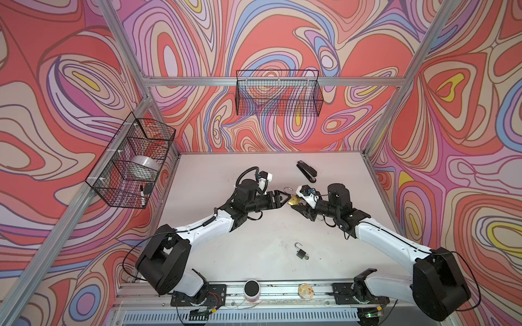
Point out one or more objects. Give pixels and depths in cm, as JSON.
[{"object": "black stapler", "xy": [311, 173], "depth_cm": 108.4}, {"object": "white tape roll", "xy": [146, 167], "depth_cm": 70.8}]
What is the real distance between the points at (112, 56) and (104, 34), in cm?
7.1
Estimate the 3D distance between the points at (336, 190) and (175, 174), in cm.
88.3
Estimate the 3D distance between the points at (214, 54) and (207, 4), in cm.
16.7
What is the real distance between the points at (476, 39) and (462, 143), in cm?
33.6
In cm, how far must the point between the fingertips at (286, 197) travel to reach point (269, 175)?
11.2
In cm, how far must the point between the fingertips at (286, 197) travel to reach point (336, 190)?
21.5
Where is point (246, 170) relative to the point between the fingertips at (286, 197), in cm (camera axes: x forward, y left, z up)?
-16.9, 14.6, 10.6
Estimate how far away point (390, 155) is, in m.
1.060
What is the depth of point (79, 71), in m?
0.615
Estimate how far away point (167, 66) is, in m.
0.889
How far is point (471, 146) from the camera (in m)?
0.641
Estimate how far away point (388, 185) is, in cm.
108.0
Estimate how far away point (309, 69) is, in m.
0.927
